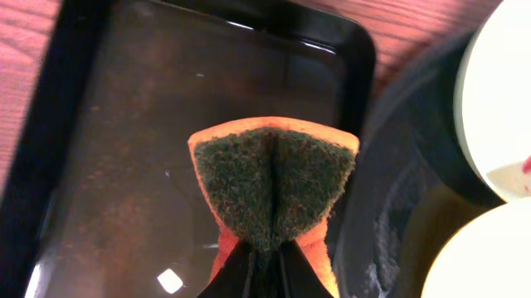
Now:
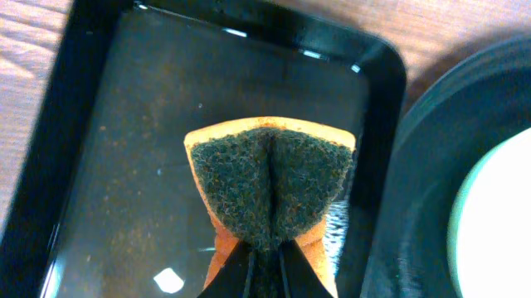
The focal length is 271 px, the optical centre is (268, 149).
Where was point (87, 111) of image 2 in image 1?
[81, 92]
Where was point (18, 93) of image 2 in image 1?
[18, 77]
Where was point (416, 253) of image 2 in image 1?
[395, 230]
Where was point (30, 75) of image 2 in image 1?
[29, 60]
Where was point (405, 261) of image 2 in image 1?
[384, 238]
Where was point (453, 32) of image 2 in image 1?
[431, 17]
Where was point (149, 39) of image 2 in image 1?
[139, 26]
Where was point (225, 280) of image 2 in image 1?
on the gripper
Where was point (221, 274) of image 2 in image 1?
on the gripper
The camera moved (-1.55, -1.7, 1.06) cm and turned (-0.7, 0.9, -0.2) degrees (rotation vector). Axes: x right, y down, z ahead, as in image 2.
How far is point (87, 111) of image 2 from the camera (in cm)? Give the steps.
Same point in image 1: (81, 92)
Lens distortion: small
Without the rotation = (81, 92) rotated by (0.7, -0.9, 0.2) degrees = (74, 87)
Parallax in y = 87 - 111 = -24 px
Pixels from centre = 87 - 149 = -62 px
Depth = (focal length * move down - pixels from centre * move ahead) / parallax = (271 * (-1.7) - (-62) * 1.06) / (-24) = (-460.7 - (-65.72)) / (-24) = -394.98 / (-24) = 16.5 cm
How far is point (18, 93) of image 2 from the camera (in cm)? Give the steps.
Same point in image 1: (18, 77)
Lens distortion: small
Without the rotation = (18, 77) rotated by (0.7, -0.9, 0.2) degrees = (9, 71)
Parallax in y = 71 - 93 = -22 px
Pixels from centre = 71 - 149 = -78 px
Depth = (focal length * move down - pixels from centre * move ahead) / parallax = (271 * (-1.7) - (-78) * 1.06) / (-22) = (-460.7 - (-82.68)) / (-22) = -378.02 / (-22) = 17.2 cm
